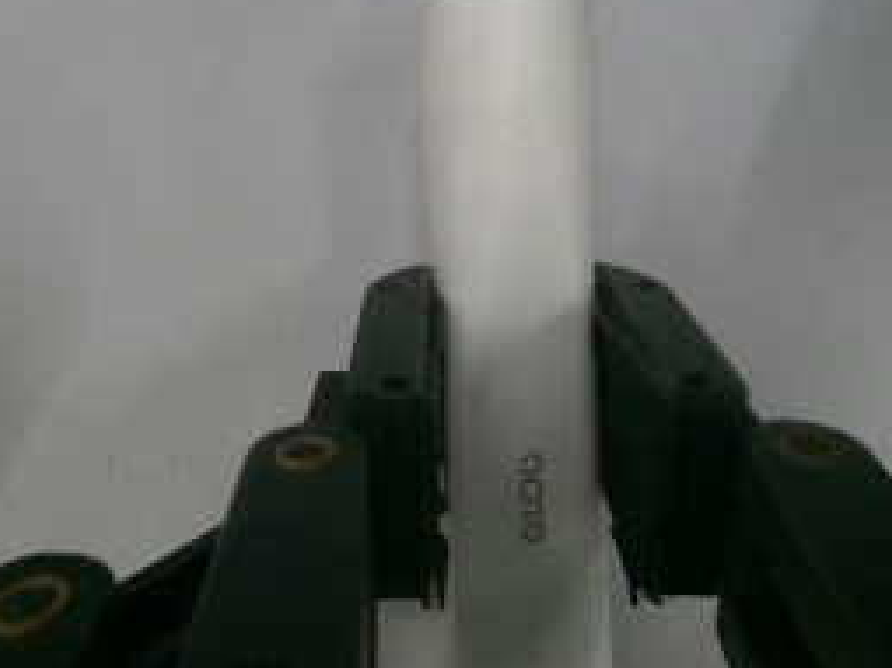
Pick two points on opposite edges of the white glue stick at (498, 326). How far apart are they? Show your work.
Physical size ≈ 1.5 cm
Opposite edges: (448, 328), (588, 323)
Apparent size = √((588 − 448)² + (328 − 323)²) = 140 px
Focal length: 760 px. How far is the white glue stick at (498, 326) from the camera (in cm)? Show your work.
Distance from the camera = focal length × physical size / apparent size = 760 × 1.5 / 140 = 8.1 cm
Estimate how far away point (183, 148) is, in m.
0.122
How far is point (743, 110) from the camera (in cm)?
12.7
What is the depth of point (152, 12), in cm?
12.5
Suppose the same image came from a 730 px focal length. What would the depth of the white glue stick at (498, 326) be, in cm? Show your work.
Distance from the camera = focal length × physical size / apparent size = 730 × 1.5 / 140 = 7.8 cm
